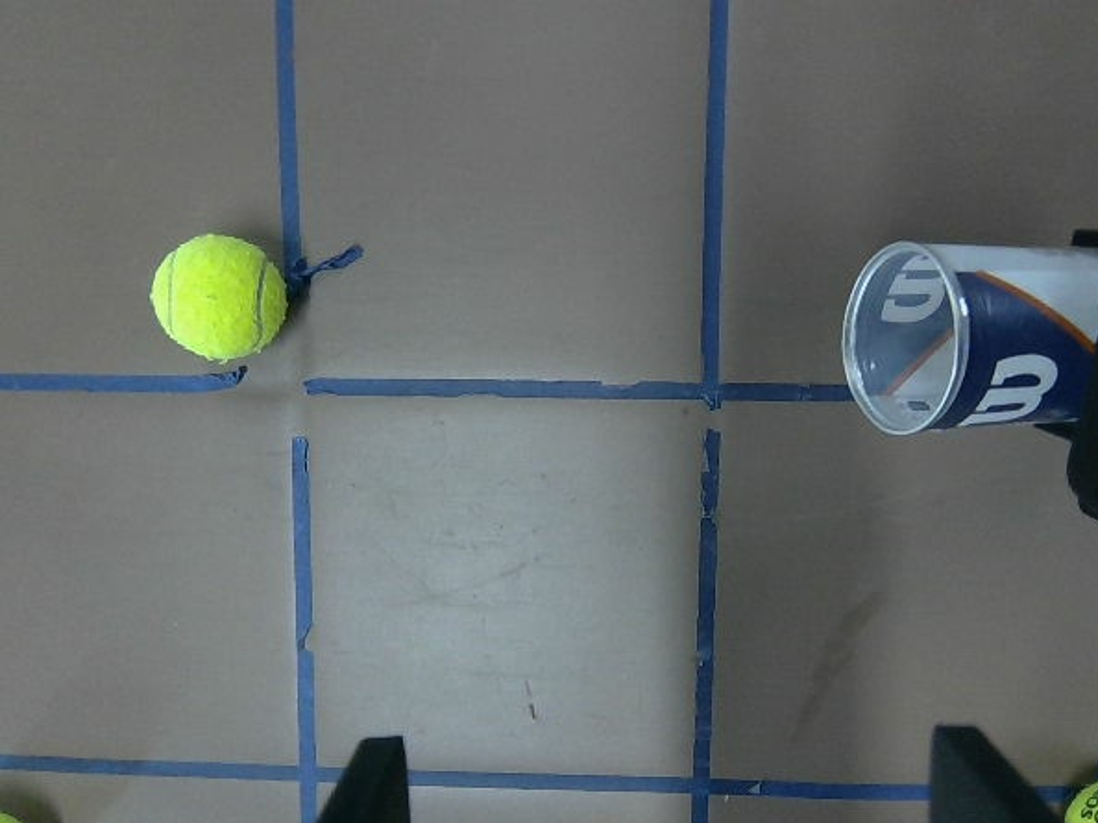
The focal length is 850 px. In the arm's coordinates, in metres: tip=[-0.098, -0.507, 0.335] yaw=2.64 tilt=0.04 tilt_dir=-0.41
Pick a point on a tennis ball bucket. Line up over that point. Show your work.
Tennis ball bucket: pixel (963, 333)
Where the gripper would land: (643, 481)
Error right in the image ~ 0.114 m
Error up in the image ~ 0.081 m
Image right, in the arm's axes = (cos(yaw), sin(yaw)) = (cos(2.64), sin(2.64)) = (-0.877, 0.481)
Image up, in the arm's axes = (-sin(yaw), cos(yaw)) = (-0.481, -0.877)
Move = error right * image right + error up * image up = 0.114 * (-0.877, 0.481) + 0.081 * (-0.481, -0.877) = (-0.139, -0.016) m
Target = tip + move = (-0.098, -0.507) + (-0.139, -0.016) = (-0.237, -0.523) m
Length of the move = sqrt((-0.139)**2 + (-0.016)**2) = 0.140 m
Lined up before moving (within 0.02 m)? 0.140 >= 0.02, so no
